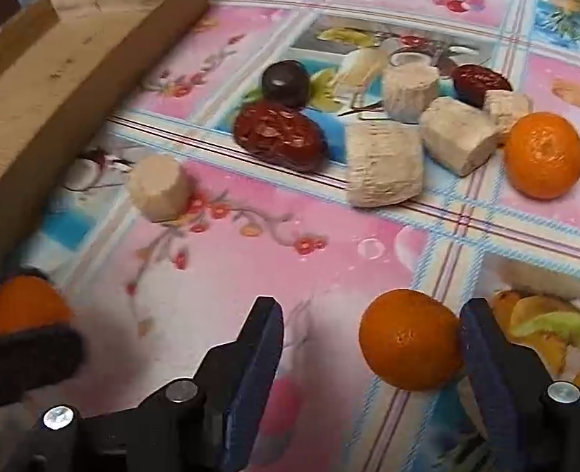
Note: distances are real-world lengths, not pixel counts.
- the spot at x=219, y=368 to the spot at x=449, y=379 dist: 7.3 cm
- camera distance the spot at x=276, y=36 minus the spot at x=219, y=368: 17.6 cm
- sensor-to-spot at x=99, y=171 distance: 21.9 cm
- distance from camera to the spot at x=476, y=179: 17.5 cm
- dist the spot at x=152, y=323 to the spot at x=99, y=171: 10.2 cm
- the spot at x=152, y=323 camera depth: 16.2 cm
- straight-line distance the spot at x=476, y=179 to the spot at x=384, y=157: 5.1 cm
